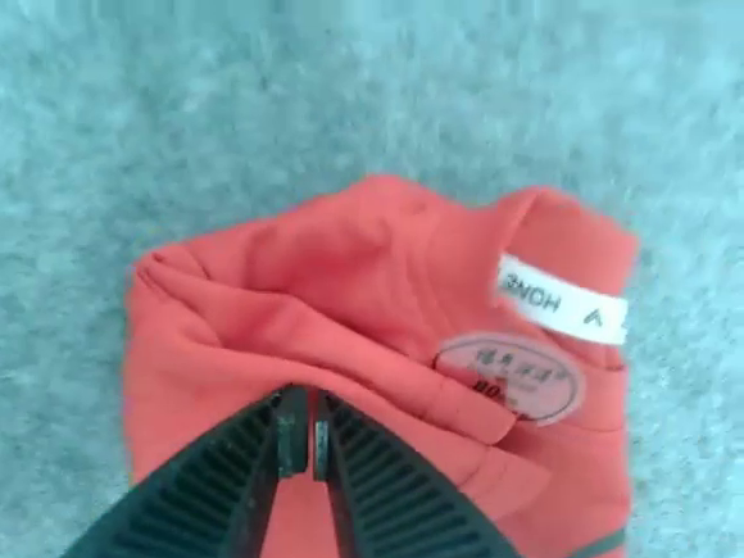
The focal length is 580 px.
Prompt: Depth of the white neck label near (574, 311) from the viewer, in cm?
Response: approximately 13.2 cm

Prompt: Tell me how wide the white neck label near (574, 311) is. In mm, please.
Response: approximately 11 mm

